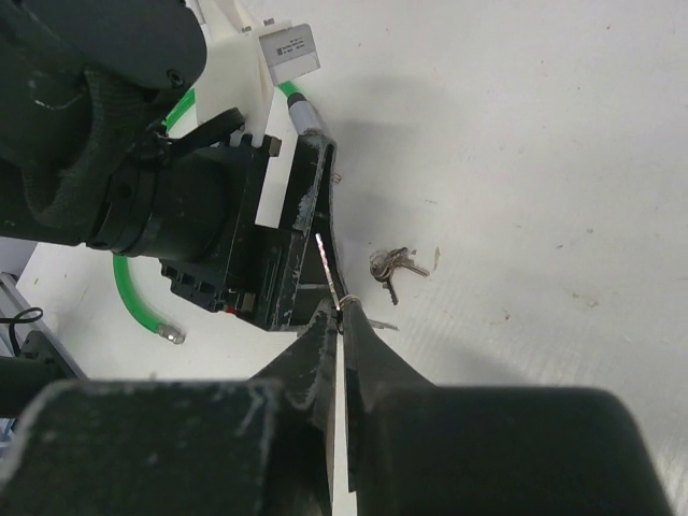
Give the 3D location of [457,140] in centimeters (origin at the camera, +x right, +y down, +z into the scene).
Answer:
(7.6, -8.2, 28.3)

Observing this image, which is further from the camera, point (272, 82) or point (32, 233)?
point (272, 82)

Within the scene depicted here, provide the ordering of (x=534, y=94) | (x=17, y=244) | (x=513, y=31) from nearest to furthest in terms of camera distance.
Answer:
(x=534, y=94) < (x=513, y=31) < (x=17, y=244)

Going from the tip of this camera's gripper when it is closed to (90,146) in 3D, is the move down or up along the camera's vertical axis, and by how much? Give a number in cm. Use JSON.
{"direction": "up", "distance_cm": 5.3}

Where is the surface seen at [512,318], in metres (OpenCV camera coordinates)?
(0.091, 0.032, 0.228)

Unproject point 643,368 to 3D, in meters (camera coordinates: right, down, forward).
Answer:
(0.137, 0.049, 0.190)

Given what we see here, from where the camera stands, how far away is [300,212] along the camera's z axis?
207 millimetres

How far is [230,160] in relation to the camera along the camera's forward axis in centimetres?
20.9

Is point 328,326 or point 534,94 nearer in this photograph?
point 328,326

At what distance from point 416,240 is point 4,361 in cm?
44.2

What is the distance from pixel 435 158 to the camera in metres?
0.288

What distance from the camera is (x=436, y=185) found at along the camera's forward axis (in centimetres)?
28.1

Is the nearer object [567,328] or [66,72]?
[66,72]

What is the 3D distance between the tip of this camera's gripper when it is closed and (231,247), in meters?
0.078

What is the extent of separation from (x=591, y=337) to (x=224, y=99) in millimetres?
225

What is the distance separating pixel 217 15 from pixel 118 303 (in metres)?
0.348

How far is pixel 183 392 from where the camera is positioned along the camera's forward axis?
0.111 feet

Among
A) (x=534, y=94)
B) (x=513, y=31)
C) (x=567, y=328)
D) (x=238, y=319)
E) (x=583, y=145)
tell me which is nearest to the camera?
(x=567, y=328)

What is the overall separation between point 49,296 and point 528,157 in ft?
1.936

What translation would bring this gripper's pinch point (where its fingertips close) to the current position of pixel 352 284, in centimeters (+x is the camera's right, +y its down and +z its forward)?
(0.6, -0.1, 14.3)

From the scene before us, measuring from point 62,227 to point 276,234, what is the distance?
0.088 m

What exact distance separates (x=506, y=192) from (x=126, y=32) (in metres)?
0.212

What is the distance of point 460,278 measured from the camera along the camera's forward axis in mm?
251

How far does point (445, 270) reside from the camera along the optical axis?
0.847 ft

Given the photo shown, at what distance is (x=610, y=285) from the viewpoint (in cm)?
20.8

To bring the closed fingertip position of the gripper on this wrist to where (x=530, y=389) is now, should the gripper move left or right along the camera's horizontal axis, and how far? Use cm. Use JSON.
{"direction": "right", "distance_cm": 1.7}

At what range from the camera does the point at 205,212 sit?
198 millimetres
